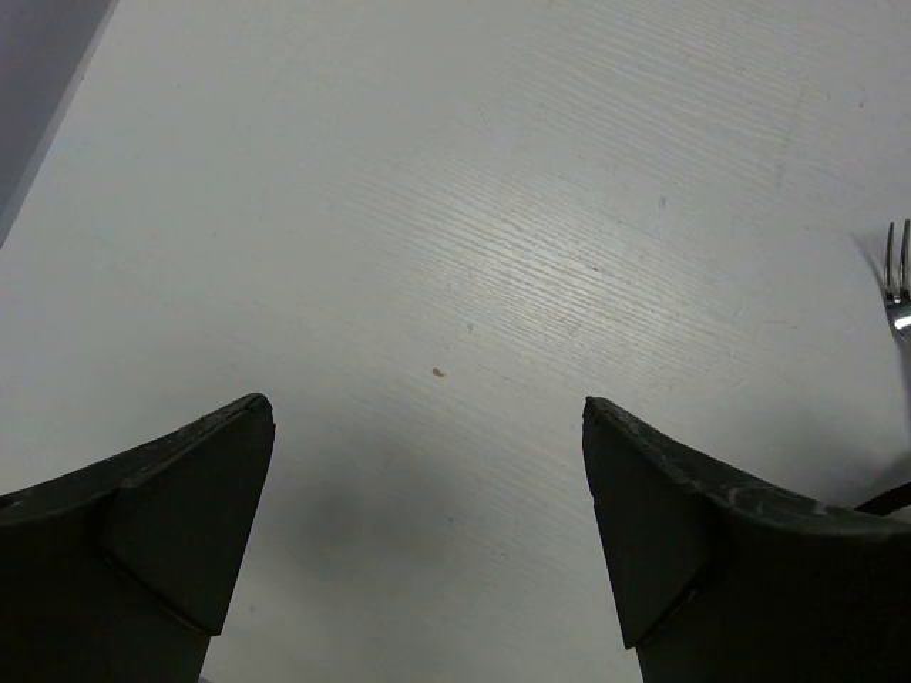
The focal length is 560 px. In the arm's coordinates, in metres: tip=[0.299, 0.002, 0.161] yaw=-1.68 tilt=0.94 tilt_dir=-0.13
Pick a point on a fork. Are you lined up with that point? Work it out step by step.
Fork: at (897, 298)
Spot straight below the gripper: (432, 392)
Error right in the image ≈ 0.249 m
Error up in the image ≈ 0.050 m
Image right, in the arm's axes = (cos(yaw), sin(yaw)) = (cos(-1.68), sin(-1.68)) = (-0.109, -0.994)
Image up, in the arm's axes = (-sin(yaw), cos(yaw)) = (0.994, -0.109)
Move = error right × image right + error up × image up = 0.249 × (-0.109, -0.994) + 0.050 × (0.994, -0.109) = (0.023, -0.253) m
Target = tip + move = (0.299, 0.002) + (0.023, -0.253) = (0.322, -0.251) m
Length of the move = √(0.023² + (-0.253)²) = 0.254 m
Lined up (within 0.02 m)? 0.254 ≥ 0.02, so no
